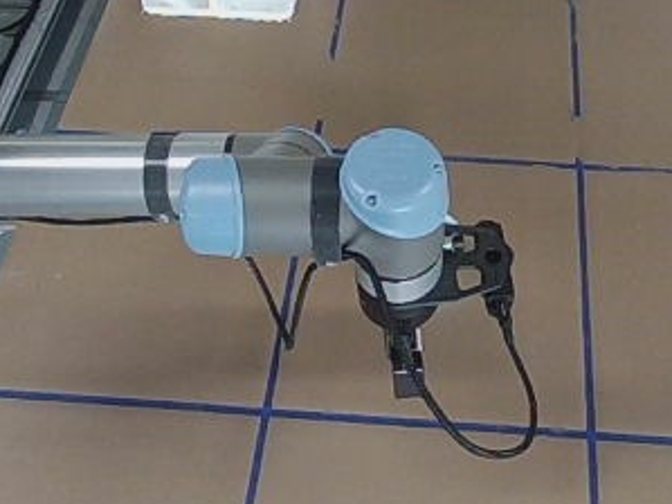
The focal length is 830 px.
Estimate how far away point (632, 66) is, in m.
1.353
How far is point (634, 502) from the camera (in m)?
0.961
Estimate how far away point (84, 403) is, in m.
1.030
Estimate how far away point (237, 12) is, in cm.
141.4
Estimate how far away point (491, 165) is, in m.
1.238
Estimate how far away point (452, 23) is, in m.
1.410
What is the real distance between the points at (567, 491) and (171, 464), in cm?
46.8
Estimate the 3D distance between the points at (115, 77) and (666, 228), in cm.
88.9
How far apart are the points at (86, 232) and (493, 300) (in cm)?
70.4
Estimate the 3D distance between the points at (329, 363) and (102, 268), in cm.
34.9
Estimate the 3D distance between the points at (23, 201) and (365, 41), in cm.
75.5
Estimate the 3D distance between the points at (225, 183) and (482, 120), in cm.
73.9
